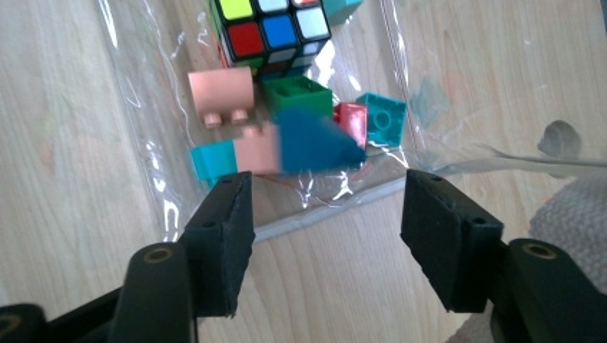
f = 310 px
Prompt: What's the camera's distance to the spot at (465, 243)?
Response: Looks like 7.1 cm.

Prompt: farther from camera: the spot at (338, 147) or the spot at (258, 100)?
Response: The farther one is the spot at (258, 100).

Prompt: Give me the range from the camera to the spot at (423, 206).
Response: The depth is 9.1 cm.

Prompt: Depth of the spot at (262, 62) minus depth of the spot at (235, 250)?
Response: The spot at (262, 62) is 8.9 cm farther back.

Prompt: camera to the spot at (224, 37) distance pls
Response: Somewhere near 15.5 cm.

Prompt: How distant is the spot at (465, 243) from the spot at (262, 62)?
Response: They're about 13.8 cm apart.

